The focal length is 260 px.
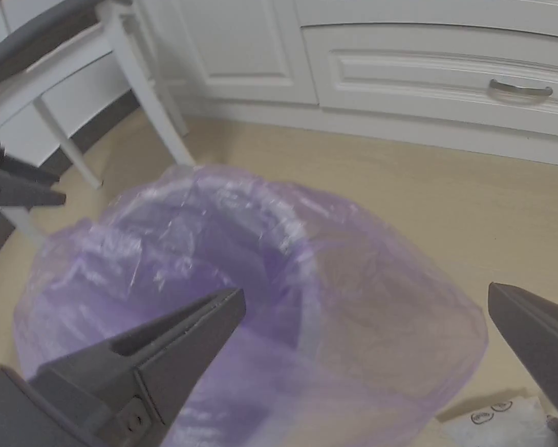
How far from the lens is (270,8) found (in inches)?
16.07

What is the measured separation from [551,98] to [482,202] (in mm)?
220

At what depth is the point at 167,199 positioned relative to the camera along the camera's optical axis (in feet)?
0.794

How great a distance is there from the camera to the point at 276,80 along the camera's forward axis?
21.83 inches

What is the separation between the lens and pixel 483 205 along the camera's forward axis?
363 millimetres

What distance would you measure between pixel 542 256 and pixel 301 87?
56.0cm

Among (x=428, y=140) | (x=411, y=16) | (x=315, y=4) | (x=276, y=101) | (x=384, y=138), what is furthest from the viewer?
(x=276, y=101)

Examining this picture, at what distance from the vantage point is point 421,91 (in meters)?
0.383

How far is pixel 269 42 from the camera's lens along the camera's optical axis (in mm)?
474

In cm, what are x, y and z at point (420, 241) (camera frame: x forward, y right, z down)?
(38.0, 21.6, 3.6)

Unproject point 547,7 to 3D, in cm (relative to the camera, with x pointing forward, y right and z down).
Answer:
(14.8, 33.7, -27.0)

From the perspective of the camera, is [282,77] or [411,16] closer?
[411,16]

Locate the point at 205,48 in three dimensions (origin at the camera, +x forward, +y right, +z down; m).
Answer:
(0.590, -0.211, -0.419)

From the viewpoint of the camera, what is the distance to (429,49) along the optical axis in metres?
0.311

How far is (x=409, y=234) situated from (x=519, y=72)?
0.323m

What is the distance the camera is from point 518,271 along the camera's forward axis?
28.7 centimetres

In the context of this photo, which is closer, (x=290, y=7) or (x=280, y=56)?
(x=290, y=7)

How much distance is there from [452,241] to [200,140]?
0.708 metres

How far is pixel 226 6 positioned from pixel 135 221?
0.491 meters

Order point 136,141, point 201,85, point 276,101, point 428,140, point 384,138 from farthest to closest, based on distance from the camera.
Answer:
point 136,141, point 201,85, point 276,101, point 384,138, point 428,140

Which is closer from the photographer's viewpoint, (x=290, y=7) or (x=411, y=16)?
(x=411, y=16)

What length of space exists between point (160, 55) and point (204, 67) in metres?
0.200

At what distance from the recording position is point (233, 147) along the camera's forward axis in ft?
2.295
